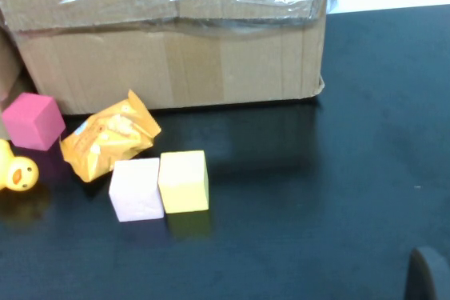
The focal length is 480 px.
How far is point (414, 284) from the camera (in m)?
0.11
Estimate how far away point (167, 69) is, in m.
0.47
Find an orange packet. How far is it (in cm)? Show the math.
Pixel: (108, 136)
Edge pixels: (70, 165), (149, 113)
Apparent size = sqrt((149 - 70)^2 + (165 - 113)^2) = 95 px
True size: about 8.3 cm
Distance = focal length * true size / apparent size = 480 * 8.3 / 95 = 41.9 cm
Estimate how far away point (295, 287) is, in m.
0.34
